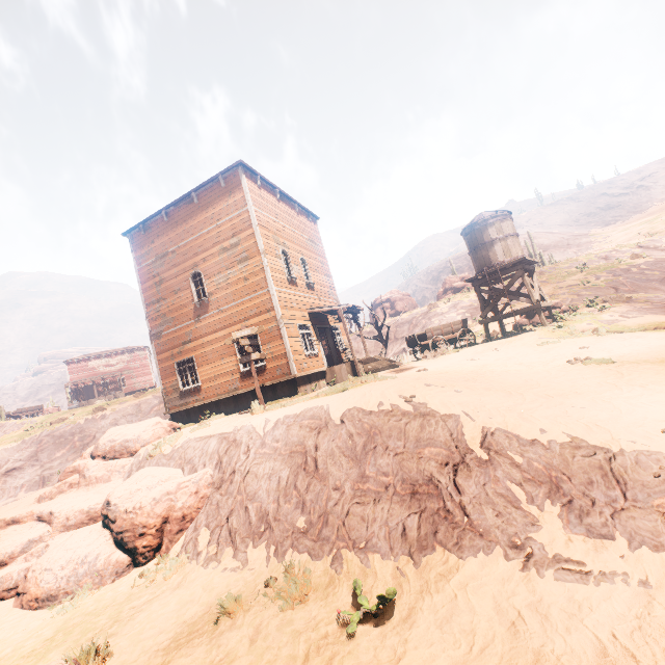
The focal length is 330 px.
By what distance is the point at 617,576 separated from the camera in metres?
3.58

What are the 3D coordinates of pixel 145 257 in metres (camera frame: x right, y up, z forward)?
(-10.11, 4.09, 18.03)

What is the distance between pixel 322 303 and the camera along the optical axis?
19562mm

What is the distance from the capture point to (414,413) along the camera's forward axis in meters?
6.78

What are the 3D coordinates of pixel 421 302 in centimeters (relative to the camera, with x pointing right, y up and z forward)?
(1817, 606, 6800)

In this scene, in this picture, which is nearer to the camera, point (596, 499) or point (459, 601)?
point (459, 601)

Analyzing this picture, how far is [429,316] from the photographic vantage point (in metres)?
34.4

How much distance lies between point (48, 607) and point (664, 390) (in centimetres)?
1293

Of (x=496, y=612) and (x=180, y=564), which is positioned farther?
(x=180, y=564)

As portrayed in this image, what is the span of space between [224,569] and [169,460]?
15.1 ft

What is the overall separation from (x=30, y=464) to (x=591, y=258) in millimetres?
55961

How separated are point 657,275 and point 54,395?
94.7 m

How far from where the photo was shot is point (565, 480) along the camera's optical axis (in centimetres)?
462

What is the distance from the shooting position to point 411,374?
11727mm

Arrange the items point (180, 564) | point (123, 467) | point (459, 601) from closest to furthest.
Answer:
point (459, 601) → point (180, 564) → point (123, 467)

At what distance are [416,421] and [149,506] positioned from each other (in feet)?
20.7

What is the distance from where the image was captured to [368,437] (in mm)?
6734

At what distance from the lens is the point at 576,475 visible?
4609mm

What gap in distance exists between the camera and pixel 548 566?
12.8ft

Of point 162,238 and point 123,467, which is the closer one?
point 123,467

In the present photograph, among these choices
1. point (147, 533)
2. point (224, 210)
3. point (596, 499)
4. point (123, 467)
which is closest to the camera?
point (596, 499)

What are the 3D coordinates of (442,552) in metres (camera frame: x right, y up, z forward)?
(1.53, -3.06, 4.64)

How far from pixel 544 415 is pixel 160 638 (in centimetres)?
703
